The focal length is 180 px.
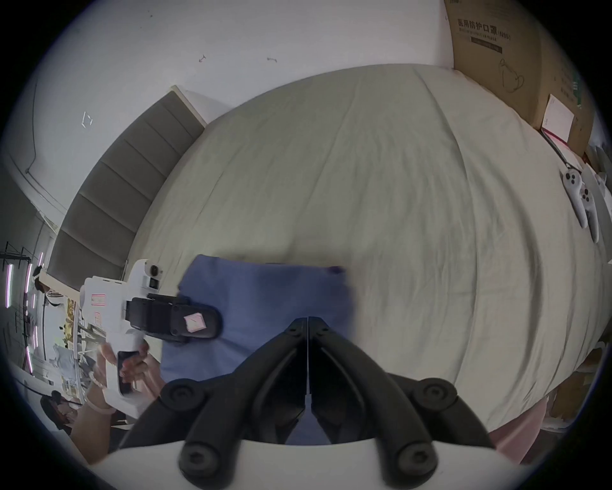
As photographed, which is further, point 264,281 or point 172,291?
point 172,291

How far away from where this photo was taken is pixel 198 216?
352 mm

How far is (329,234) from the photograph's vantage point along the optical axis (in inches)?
8.61

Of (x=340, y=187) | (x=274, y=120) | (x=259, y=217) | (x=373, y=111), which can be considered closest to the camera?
(x=340, y=187)

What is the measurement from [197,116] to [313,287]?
4.164ft

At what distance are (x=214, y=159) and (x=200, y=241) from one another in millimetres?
314

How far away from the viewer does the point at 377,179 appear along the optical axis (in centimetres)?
22.8

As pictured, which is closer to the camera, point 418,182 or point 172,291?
point 418,182

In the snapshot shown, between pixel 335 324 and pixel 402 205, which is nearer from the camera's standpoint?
pixel 335 324

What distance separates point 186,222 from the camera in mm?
367

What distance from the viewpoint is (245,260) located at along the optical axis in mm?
247

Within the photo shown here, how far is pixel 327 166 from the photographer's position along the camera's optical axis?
10.75 inches

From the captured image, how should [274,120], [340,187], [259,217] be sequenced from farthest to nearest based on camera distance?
[274,120] → [259,217] → [340,187]

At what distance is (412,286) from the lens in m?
0.159

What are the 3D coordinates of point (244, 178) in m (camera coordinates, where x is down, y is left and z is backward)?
(-0.137, 0.126, -0.345)

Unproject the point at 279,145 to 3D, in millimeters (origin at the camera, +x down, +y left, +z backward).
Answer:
(-220, 58, -359)

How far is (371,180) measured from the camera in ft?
0.762

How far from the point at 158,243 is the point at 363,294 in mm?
517

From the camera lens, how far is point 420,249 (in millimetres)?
171

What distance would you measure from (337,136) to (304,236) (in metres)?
0.220

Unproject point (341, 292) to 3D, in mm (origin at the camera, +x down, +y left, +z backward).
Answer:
(47, -35, -175)

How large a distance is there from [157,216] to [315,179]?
1.881 ft

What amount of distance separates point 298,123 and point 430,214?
0.372 metres
